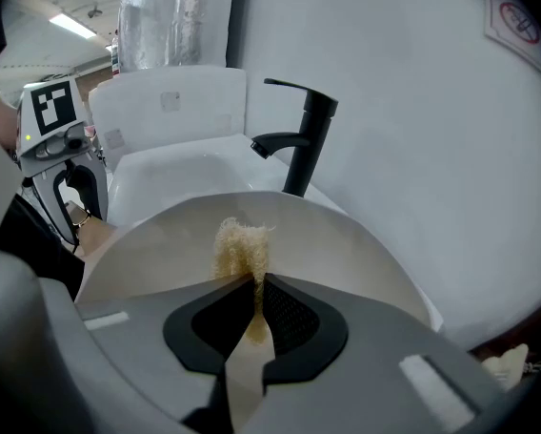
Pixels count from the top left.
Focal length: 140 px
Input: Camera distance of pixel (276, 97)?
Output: About 312 millimeters.
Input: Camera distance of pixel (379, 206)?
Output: About 219 millimeters.
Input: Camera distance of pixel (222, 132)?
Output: About 440 millimeters.
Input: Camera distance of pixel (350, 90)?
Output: About 178 millimeters.
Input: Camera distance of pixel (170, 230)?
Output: About 149 millimeters.
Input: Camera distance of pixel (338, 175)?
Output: About 267 millimeters.
